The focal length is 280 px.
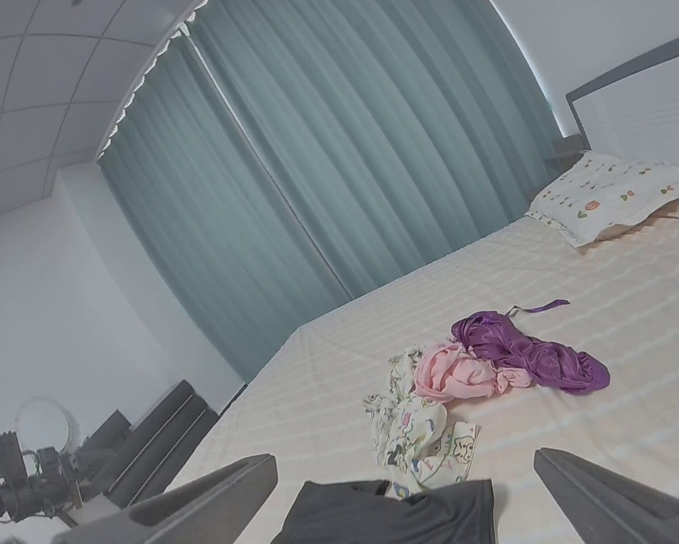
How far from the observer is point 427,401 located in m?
0.426

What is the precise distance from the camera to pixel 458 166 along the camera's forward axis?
5.046 ft

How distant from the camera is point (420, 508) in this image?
0.287 m

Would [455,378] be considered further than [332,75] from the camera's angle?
No

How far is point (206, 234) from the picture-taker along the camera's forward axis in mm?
2325

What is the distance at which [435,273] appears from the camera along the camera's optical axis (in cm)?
125.1

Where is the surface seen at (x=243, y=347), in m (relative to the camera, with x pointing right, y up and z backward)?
(-0.938, -0.698, -2.663)

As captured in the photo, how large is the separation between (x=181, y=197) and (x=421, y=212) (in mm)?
1931

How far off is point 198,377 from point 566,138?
3333mm

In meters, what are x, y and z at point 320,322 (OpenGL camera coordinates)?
(-0.117, -0.299, -1.685)

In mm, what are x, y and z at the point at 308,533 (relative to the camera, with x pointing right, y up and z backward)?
(-75, -431, -361)

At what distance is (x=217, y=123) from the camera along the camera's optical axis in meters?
1.950

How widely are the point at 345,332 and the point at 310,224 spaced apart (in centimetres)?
98.3

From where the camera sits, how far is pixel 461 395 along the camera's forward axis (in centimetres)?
42.3

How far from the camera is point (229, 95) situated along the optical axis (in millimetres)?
1846

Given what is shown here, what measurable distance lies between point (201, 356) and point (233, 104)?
7.139ft

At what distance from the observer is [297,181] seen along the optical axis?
1.908 m

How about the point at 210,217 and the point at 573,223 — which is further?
the point at 210,217

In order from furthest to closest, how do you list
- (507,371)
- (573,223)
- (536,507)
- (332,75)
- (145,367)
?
(145,367) > (332,75) > (573,223) > (507,371) > (536,507)

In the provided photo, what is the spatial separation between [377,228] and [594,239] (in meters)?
1.339

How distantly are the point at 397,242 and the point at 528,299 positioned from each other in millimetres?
1240

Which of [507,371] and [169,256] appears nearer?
[507,371]

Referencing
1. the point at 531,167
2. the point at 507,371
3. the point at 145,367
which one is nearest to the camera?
the point at 507,371
